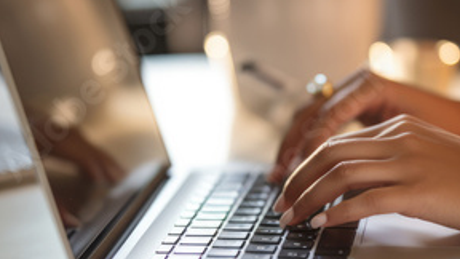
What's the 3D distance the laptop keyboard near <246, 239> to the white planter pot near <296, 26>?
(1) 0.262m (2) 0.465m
2
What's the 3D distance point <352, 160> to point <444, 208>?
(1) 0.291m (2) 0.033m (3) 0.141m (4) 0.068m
4
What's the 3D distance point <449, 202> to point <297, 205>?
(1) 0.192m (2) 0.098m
2
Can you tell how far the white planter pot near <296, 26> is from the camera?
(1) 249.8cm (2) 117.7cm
2
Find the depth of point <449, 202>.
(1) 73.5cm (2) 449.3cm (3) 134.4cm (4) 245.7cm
1
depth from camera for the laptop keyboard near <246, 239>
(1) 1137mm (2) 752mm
2
